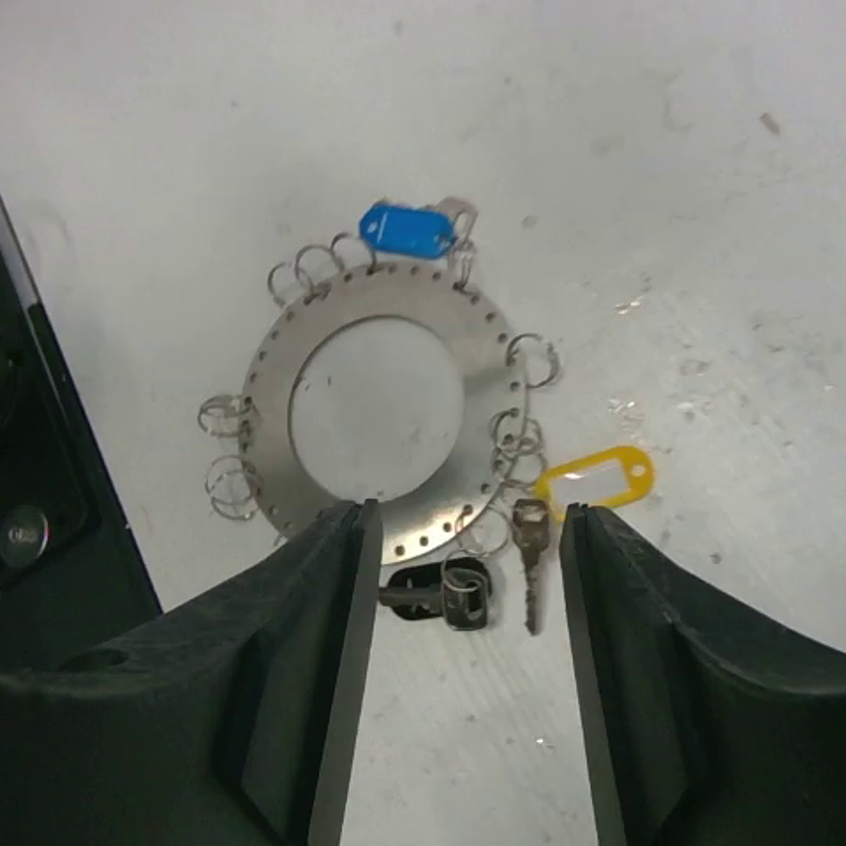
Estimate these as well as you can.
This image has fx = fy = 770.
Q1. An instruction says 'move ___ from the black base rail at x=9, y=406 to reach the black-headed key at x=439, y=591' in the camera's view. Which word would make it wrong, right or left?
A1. left

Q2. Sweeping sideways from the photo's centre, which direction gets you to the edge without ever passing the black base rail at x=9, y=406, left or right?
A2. right

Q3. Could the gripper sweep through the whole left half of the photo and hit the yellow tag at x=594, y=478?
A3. no

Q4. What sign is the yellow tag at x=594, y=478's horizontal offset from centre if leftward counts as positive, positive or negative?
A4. negative

